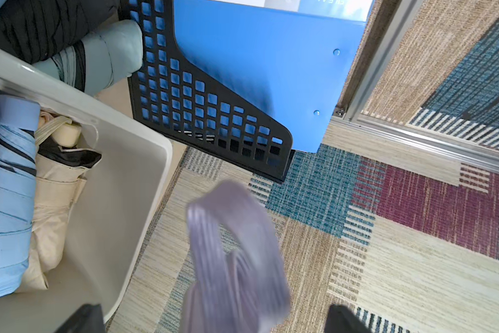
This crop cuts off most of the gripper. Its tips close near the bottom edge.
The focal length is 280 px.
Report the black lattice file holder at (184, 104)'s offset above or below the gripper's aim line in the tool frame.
3.5 centimetres down
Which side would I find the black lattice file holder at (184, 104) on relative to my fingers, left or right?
left
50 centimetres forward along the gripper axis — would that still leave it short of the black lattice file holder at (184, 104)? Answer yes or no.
no
